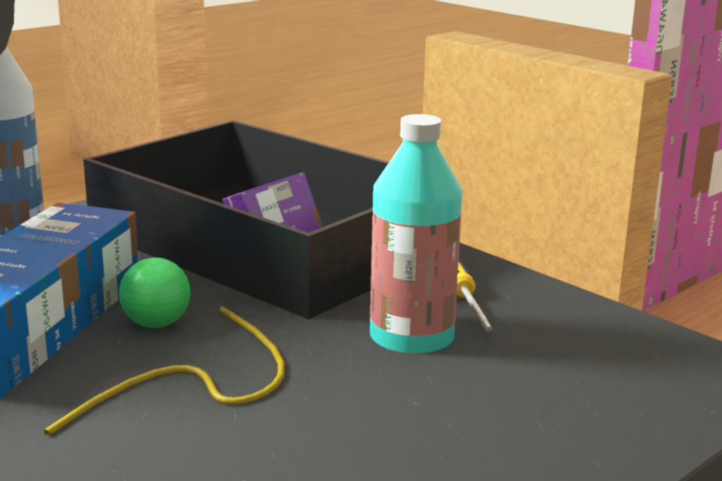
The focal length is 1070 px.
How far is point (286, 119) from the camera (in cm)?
403.4
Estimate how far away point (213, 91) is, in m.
4.42
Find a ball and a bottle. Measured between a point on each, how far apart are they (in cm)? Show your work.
Ball: pixel (154, 292), depth ≈ 83.6 cm
Bottle: pixel (415, 243), depth ≈ 80.2 cm
Gap in the image plane ≈ 20.7 cm
Depth gap = 83.6 - 80.2 = 3.4 cm
Straight-line distance = √(gap in the image plane² + depth gap²) = √(20.7² + 3.4²) = 21.0 cm
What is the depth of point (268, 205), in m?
0.97
